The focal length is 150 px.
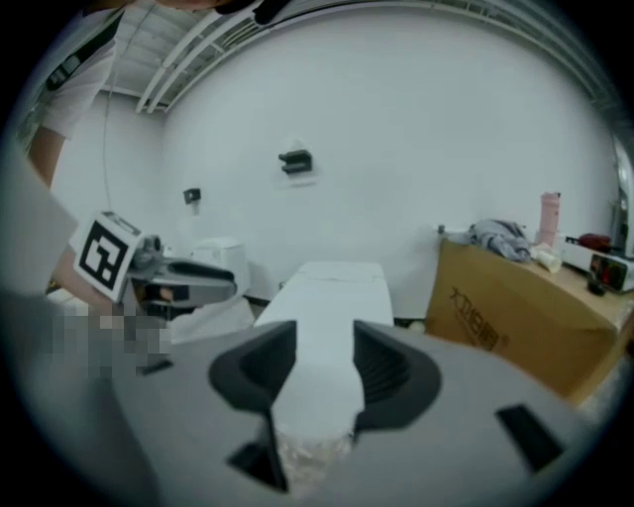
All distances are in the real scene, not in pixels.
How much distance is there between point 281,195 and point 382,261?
29.40 inches

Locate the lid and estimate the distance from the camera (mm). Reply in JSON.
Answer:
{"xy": [333, 296], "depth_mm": 497}

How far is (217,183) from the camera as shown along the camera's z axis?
1.051 m

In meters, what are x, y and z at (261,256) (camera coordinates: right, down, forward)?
(-0.450, 0.065, 1.082)

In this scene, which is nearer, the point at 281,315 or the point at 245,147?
the point at 281,315

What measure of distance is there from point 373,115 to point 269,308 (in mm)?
1053

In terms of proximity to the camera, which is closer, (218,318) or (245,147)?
(218,318)

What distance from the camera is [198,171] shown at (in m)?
1.094

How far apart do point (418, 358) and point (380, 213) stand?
806 mm

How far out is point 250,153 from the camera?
899mm

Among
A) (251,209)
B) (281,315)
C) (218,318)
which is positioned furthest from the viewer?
(251,209)

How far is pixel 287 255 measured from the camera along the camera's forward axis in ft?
3.303

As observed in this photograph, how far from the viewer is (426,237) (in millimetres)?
718

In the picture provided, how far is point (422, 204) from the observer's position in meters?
0.685

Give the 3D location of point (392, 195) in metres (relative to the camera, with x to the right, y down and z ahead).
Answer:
(0.387, -0.282, 0.723)

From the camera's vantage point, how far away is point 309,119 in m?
0.734

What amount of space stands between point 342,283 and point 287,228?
0.555m

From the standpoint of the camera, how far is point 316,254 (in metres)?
0.938
